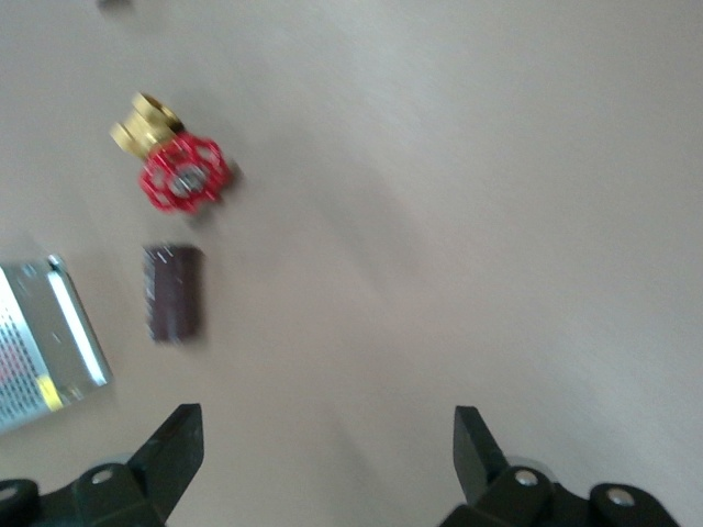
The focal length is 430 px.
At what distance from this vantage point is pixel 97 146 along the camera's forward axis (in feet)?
0.957

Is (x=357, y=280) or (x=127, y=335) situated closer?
(x=357, y=280)

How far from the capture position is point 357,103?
0.827 feet

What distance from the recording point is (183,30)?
27.1cm

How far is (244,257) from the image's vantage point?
27.6cm

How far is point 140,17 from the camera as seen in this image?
0.276 metres

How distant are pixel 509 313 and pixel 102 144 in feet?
0.948

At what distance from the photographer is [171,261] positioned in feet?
0.875

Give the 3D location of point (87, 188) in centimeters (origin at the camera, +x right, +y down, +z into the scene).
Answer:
(-18.8, -5.6, 29.6)

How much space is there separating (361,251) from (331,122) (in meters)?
0.080

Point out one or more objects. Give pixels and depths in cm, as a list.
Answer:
- capacitor [173,291]: 26.6 cm
- red valve [182,180]: 24.2 cm

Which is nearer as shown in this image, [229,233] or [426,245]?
[426,245]

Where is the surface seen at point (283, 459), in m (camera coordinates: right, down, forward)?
(-0.047, 0.128, 0.283)

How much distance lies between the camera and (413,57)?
24.3 centimetres

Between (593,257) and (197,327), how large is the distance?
0.246m

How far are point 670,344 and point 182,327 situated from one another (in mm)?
283

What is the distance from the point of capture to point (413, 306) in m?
0.256

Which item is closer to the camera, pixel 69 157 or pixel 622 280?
pixel 622 280
